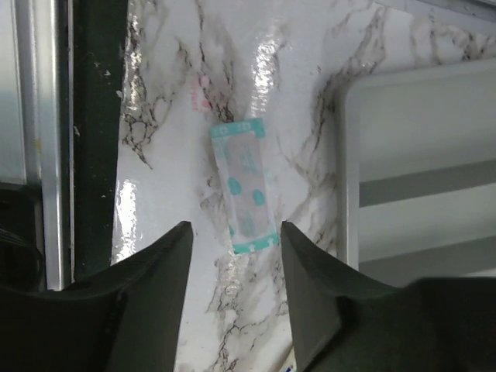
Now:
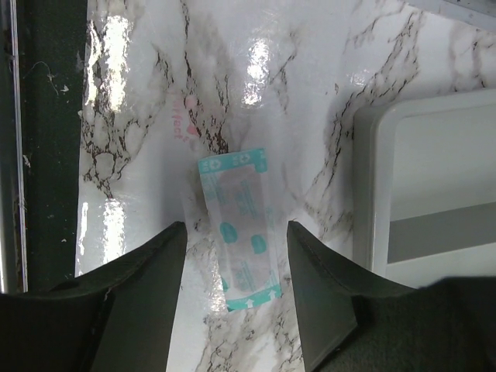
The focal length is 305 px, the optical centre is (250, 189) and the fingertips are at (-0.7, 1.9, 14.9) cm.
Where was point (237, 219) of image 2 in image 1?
[241, 175]
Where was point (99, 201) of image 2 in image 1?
[134, 160]
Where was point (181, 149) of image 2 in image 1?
[197, 119]
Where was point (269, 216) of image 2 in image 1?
[267, 174]
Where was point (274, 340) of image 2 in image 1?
[273, 283]
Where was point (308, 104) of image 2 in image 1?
[296, 82]
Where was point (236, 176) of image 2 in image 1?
[240, 140]
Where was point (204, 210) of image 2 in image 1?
[215, 169]
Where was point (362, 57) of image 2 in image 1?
[339, 45]
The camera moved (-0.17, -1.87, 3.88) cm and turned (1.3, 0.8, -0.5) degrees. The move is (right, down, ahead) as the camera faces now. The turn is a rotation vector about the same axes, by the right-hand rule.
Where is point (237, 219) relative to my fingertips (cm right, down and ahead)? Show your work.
Same point in image 1: (241, 175)
Lens distortion: small
Corrected for the turn = (241, 175) rotated by (-1.3, -0.8, 0.5) degrees = (237, 182)
Parallax in y = 182 - 219 = -37 px
Pixels from centre = 182 - 189 = -7 px
Depth = (focal length * move down - pixels from centre * move ahead) / parallax = (305 * (-1.87) - (-7) * 3.88) / (-37) = (-570.35 - (-27.16)) / (-37) = -543.19 / (-37) = 14.7 cm
Right of the camera = (x - centre x) * depth / focal length = (237 - 250) * 14.7 / 305 = -0.6 cm
Down from the camera = (y - centre y) * depth / focal length = (219 - 189) * 14.7 / 305 = 1.4 cm
Offset = (right, down, depth) - fingertips = (-0.6, 1.4, 14.7) - (-0.7, 1.9, 14.9) = (0.1, -0.5, -0.2) cm
Would the fingertips close on that exact spot? yes
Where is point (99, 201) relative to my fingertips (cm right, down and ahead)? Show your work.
Same point in image 1: (134, 160)
Lens distortion: small
Corrected for the turn = (134, 160) rotated by (-1.3, -0.8, 0.5) degrees = (130, 166)
Parallax in y = 166 - 201 = -35 px
Pixels from centre = 166 - 189 = -23 px
Depth = (focal length * move down - pixels from centre * move ahead) / parallax = (305 * (-1.87) - (-23) * 3.88) / (-35) = (-570.35 - (-89.24)) / (-35) = -481.11 / (-35) = 13.7 cm
Right of the camera = (x - centre x) * depth / focal length = (99 - 250) * 13.7 / 305 = -6.8 cm
Down from the camera = (y - centre y) * depth / focal length = (201 - 189) * 13.7 / 305 = 0.5 cm
Offset = (right, down, depth) - fingertips = (-6.8, 0.5, 13.7) - (-0.7, 1.9, 14.9) = (-6.1, -1.4, -1.2) cm
Would the fingertips close on that exact spot? no
